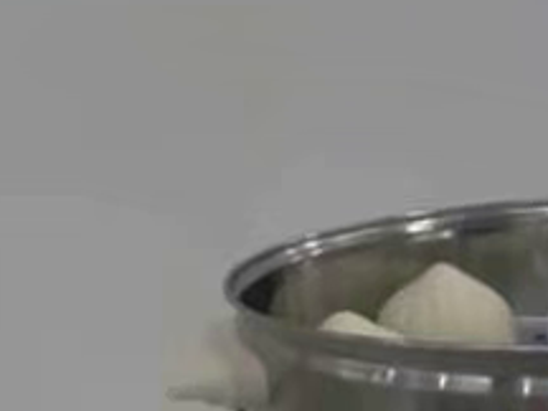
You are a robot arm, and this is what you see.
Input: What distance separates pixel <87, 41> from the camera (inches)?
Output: 26.9 in
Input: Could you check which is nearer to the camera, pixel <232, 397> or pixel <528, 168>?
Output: pixel <232, 397>
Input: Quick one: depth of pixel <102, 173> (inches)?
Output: 27.5 in
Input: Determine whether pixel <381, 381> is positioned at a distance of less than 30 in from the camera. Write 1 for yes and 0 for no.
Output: 1
